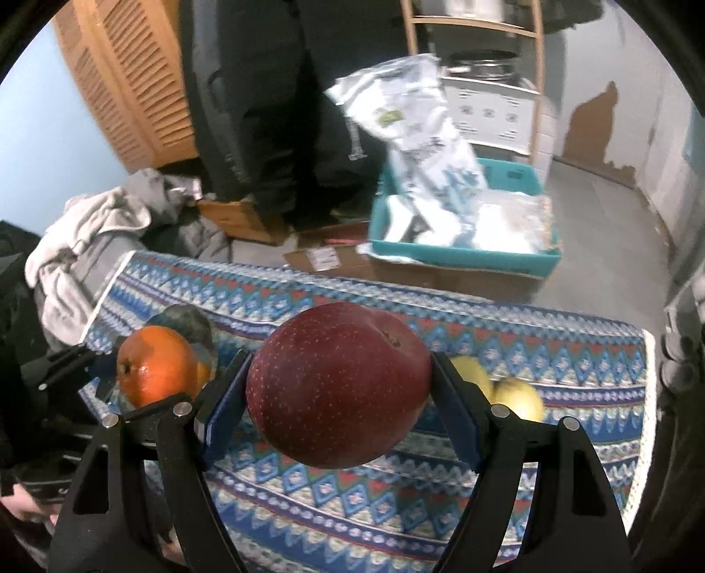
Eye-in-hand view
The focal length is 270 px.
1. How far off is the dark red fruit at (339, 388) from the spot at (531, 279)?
47.0 cm
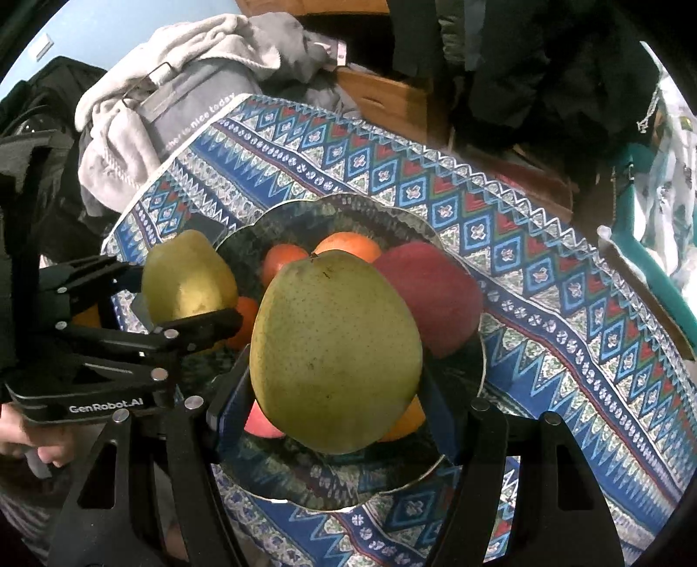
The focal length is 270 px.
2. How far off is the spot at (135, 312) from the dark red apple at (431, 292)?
33.8 cm
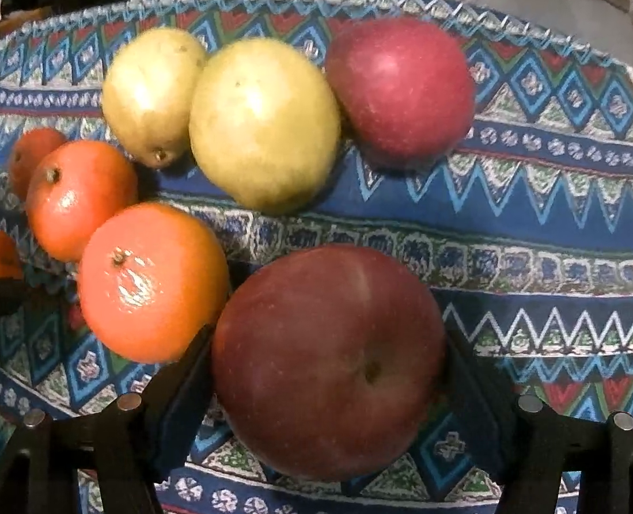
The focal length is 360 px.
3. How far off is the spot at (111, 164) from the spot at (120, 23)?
16.3 cm
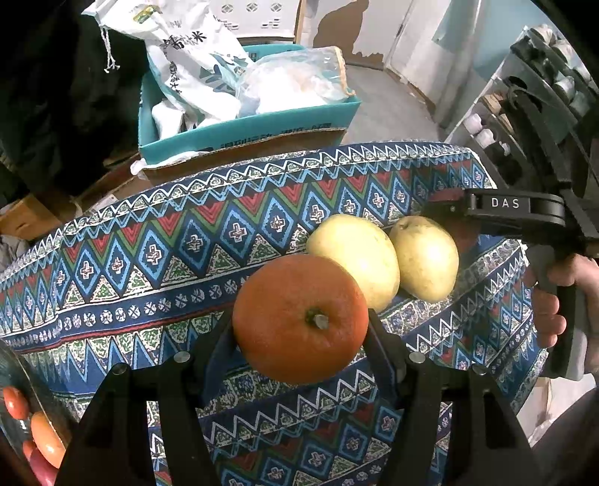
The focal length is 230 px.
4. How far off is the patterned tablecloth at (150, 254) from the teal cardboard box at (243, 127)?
21.0 cm
